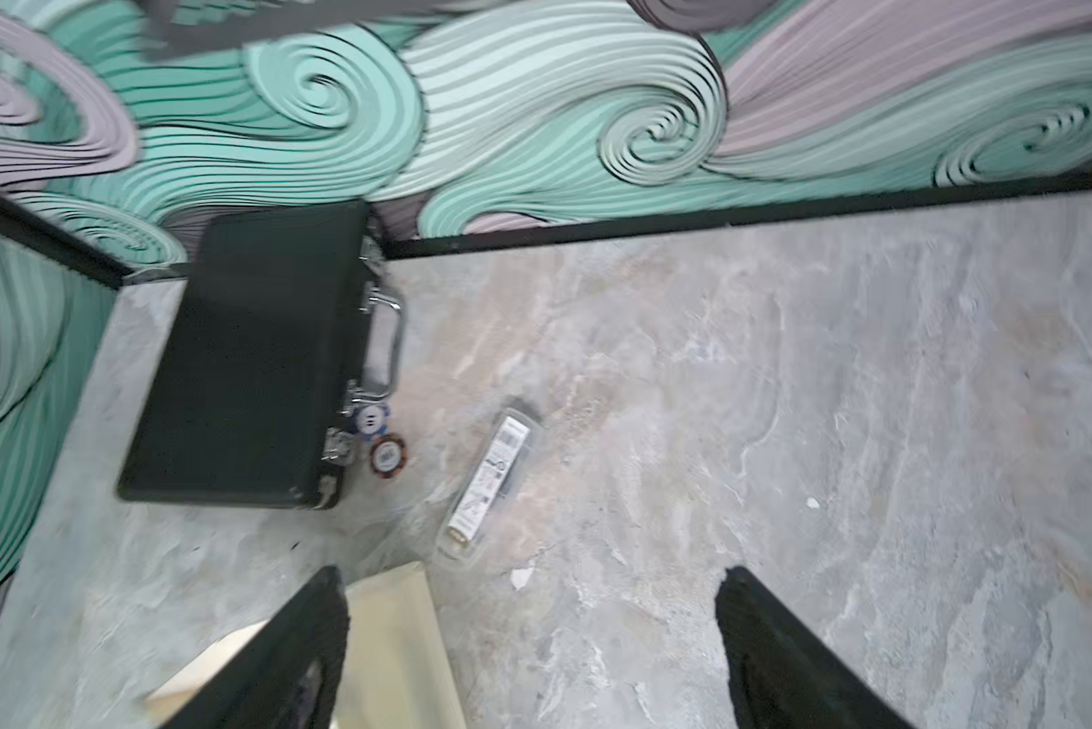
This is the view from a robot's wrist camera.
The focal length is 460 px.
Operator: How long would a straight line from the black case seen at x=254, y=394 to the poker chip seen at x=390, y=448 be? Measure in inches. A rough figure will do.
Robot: 5
